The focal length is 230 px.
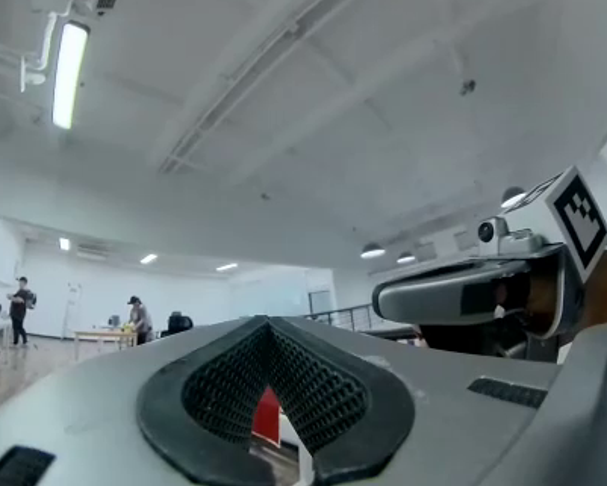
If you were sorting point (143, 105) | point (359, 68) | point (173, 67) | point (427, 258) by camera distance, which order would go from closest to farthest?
1. point (173, 67)
2. point (143, 105)
3. point (359, 68)
4. point (427, 258)

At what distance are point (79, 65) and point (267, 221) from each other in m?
4.150

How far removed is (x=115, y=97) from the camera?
169.2 centimetres

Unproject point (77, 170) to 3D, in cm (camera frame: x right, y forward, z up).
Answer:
(-306.9, 210.1, 90.1)

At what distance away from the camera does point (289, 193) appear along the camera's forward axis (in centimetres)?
506.7

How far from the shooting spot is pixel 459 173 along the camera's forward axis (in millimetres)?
5083

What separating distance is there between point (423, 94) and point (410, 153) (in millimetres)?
1468

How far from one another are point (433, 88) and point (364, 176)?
2.296m

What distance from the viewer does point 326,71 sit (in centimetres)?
227.3

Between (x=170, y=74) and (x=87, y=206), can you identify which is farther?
(x=87, y=206)

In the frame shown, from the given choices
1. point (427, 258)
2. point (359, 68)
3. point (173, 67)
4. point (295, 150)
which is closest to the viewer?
point (173, 67)

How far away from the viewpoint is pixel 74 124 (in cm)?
178.1

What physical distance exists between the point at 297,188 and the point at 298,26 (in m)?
3.505

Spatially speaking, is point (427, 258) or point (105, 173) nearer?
point (105, 173)

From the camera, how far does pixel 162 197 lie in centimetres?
314.2

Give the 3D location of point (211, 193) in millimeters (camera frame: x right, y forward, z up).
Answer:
(-1685, 3876, 899)

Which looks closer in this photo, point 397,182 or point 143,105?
point 143,105

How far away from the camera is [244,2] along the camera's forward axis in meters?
1.239

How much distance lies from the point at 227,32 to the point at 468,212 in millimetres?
7698

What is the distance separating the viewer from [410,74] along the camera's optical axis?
2503 millimetres

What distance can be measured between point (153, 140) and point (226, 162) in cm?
130.2

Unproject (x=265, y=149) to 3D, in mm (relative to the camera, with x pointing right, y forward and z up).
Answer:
(-573, 3360, 1481)

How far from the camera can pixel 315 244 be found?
6.129 m
